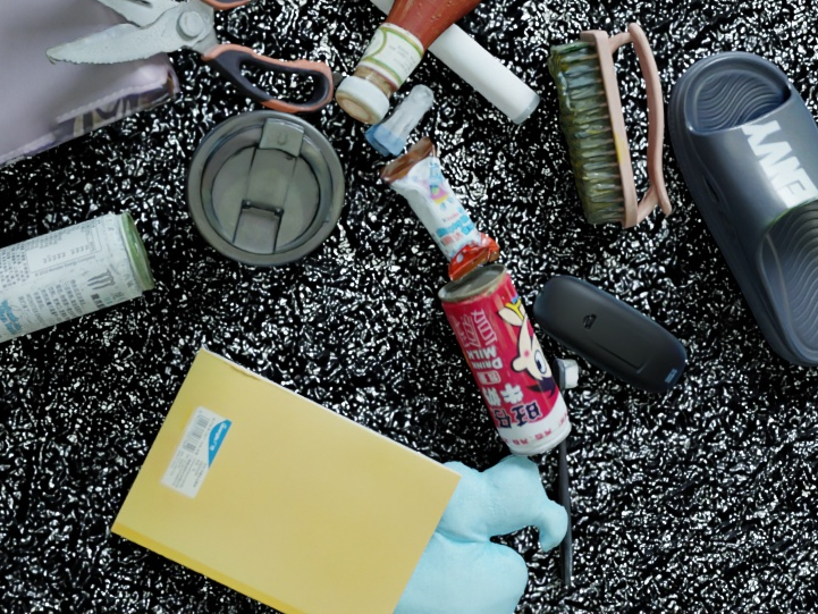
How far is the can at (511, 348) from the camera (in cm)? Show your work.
Opposite edges: (468, 273), (548, 452)
Actual size across the line of sight ≈ 14.2 cm
Size in pixels = √((548 - 468)² + (452 - 273)²) = 196 px
Focal length ≈ 1040 px
Depth = focal length × actual size / size in pixels = 1040 × 14.2 / 196 = 75.3 cm
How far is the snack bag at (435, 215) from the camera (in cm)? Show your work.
Opposite edges: (401, 154), (478, 267)
Actual size across the line of sight ≈ 9.8 cm
Size in pixels = √((478 - 401)² + (267 - 154)²) = 137 px
Depth = focal length × actual size / size in pixels = 1040 × 9.8 / 137 = 74.4 cm
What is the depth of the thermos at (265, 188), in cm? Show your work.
Opposite edges: (186, 188), (344, 188)
Actual size across the line of sight ≈ 10.0 cm
Size in pixels = 344 - 186 = 158 px
Depth = focal length × actual size / size in pixels = 1040 × 10.0 / 158 = 65.8 cm
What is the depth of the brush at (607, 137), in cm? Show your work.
Opposite edges: (595, 30), (634, 226)
Actual size across the line of sight ≈ 14.4 cm
Size in pixels = √((634 - 595)² + (226 - 30)²) = 200 px
Depth = focal length × actual size / size in pixels = 1040 × 14.4 / 200 = 74.9 cm
